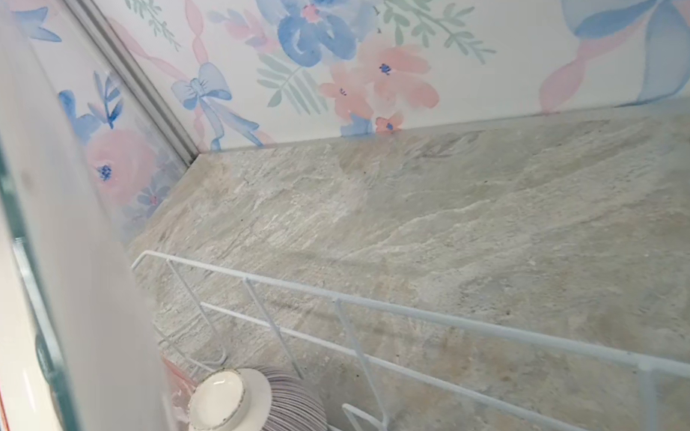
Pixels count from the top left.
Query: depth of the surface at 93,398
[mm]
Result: It's 57 mm away.
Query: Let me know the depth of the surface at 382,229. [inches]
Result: 20.3 in or so.
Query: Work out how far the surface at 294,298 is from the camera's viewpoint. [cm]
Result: Roughly 50.2 cm.
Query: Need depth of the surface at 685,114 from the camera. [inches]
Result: Approximately 18.0 in.
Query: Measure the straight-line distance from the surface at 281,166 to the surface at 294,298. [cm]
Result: Around 24.3 cm.
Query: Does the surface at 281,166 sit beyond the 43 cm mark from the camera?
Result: yep
